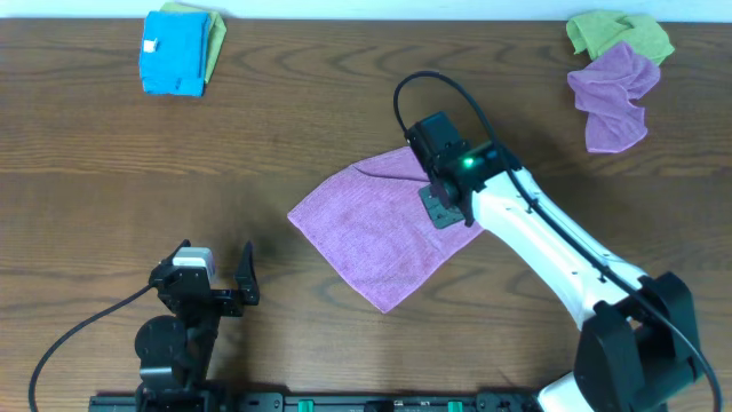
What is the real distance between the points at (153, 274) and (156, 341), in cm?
14.2
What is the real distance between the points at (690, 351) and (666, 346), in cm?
1.9
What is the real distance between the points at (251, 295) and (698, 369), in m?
0.520
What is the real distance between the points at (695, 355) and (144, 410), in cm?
57.3
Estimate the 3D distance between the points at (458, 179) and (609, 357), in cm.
23.1
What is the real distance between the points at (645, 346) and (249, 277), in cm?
46.5
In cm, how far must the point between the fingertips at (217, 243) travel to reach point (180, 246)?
5.2
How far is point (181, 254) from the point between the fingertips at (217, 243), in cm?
5.4
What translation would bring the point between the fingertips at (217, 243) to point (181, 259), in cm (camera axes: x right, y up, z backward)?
-5.1, -2.3, 0.6
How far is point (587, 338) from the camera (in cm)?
43.0
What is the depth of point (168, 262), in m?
0.714
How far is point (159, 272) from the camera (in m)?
0.698
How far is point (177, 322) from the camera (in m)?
0.590
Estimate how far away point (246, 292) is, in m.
0.710
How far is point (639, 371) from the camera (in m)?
0.428
